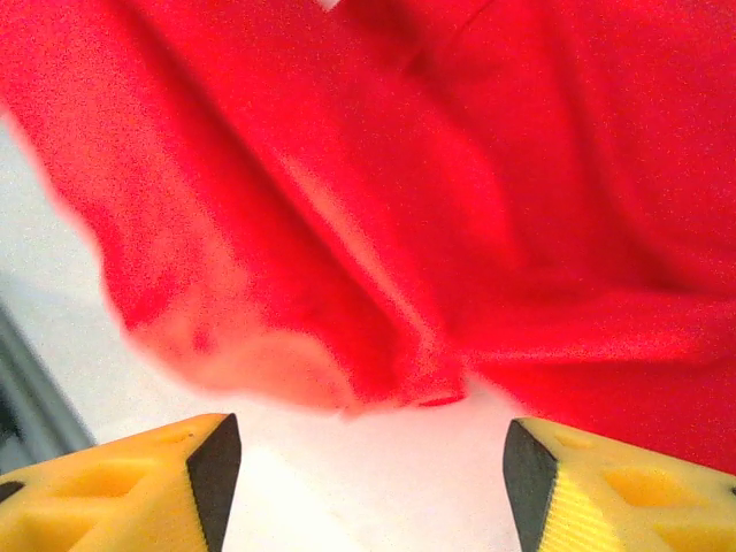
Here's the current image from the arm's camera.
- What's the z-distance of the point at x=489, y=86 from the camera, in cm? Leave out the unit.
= 20.4
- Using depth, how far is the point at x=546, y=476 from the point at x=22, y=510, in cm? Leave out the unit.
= 7.6
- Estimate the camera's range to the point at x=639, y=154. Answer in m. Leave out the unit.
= 0.176
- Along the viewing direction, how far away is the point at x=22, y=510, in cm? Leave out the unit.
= 5.8
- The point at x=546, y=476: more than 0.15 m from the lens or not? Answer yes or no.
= No.
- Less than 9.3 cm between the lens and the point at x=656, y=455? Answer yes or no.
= Yes.
